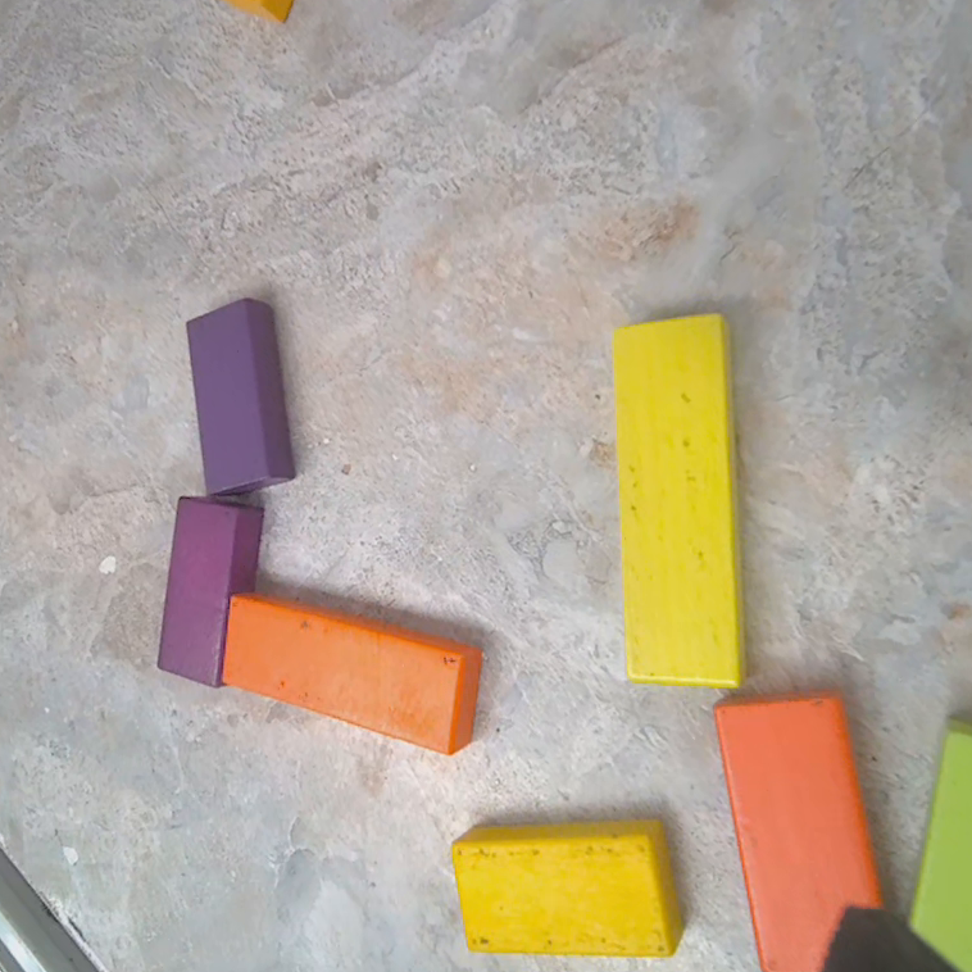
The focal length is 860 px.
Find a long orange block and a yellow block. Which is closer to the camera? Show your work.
Long orange block: pixel (393, 681), depth ≈ 26.9 cm
Yellow block: pixel (666, 355), depth ≈ 23.4 cm
Compare the depths: 23.4 < 26.9
Answer: yellow block
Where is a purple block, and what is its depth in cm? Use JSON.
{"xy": [213, 569], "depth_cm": 30.7}
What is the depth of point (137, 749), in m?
0.340
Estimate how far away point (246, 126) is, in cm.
33.1
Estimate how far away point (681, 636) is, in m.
0.228
